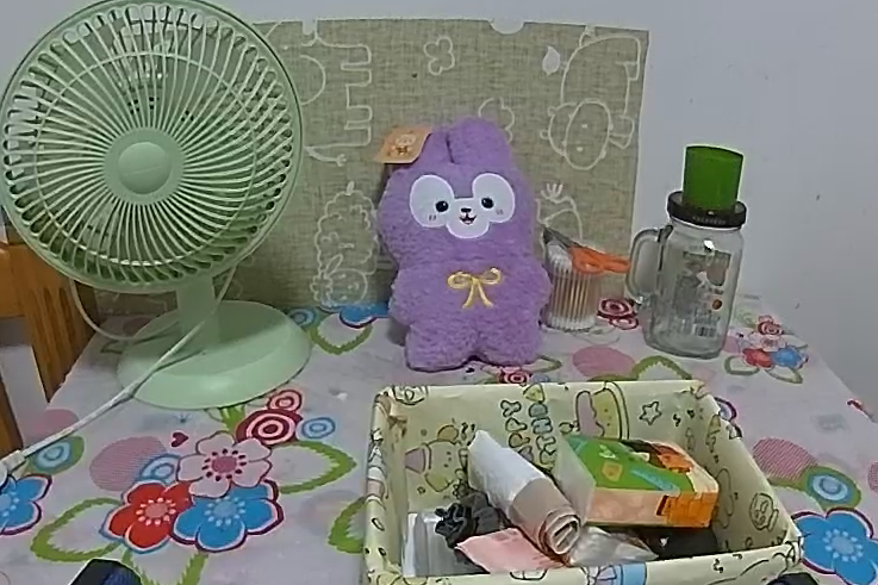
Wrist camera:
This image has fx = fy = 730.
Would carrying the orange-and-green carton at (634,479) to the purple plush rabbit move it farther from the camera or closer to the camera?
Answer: farther
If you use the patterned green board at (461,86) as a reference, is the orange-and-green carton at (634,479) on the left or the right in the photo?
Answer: right
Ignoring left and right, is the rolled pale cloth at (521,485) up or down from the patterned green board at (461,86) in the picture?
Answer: down
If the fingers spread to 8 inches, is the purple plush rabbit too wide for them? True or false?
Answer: false
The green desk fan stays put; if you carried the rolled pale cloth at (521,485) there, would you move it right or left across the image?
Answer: left
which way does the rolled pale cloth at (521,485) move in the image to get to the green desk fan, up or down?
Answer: up
